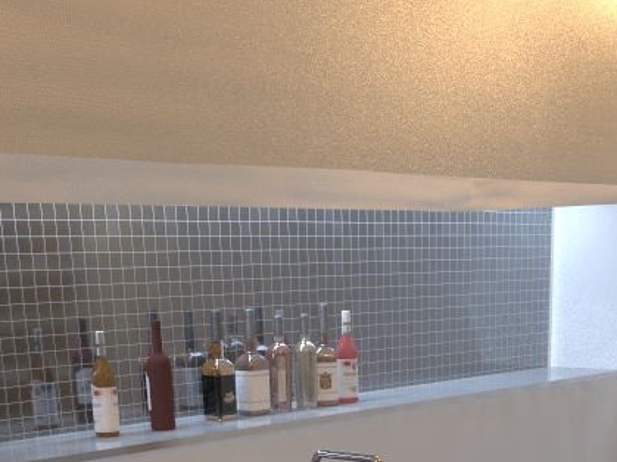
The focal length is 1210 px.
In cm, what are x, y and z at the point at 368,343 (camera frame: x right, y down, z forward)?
(13, 23, 269)

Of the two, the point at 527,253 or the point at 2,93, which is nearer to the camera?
the point at 2,93

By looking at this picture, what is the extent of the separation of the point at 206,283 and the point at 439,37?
4.60ft

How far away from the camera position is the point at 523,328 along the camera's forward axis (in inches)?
122

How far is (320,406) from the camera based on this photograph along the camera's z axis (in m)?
2.42

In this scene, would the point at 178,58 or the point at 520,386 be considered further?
the point at 520,386

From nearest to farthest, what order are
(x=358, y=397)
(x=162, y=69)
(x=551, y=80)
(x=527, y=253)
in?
1. (x=162, y=69)
2. (x=551, y=80)
3. (x=358, y=397)
4. (x=527, y=253)

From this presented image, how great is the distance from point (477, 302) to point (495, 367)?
0.56ft

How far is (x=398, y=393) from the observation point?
8.62 ft

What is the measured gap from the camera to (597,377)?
2953 millimetres

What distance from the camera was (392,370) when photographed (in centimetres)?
274

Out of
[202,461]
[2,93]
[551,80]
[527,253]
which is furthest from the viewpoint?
[527,253]

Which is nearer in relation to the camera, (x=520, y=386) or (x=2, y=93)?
(x=2, y=93)

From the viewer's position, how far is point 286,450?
220cm

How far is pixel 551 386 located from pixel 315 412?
0.73 metres

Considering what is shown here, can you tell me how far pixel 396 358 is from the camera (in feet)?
9.04

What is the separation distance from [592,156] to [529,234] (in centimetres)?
197

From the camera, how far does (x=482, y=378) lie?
9.55 feet

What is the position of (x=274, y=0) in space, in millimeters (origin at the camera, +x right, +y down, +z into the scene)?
(-21, -137, 891)

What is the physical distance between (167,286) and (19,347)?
0.33 m

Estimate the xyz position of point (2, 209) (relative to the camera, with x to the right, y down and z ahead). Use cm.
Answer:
(-48, -2, 207)

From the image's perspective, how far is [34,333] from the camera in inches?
82.2

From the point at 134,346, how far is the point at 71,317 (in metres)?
0.14
